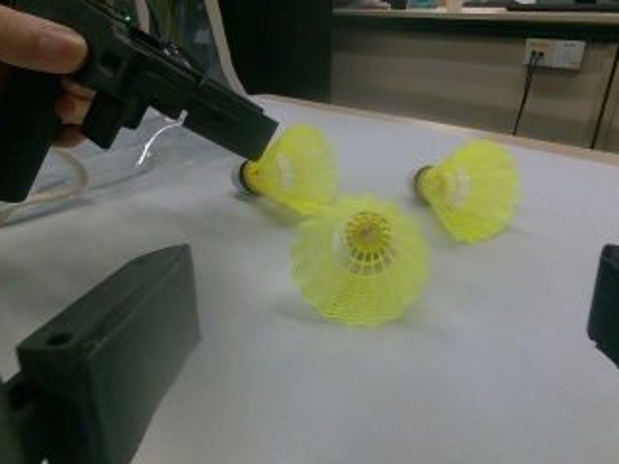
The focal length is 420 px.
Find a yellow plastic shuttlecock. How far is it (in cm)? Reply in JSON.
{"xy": [360, 248], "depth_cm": 24.5}
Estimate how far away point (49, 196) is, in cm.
31.2
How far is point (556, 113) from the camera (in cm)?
140.8
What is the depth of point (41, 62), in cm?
17.7
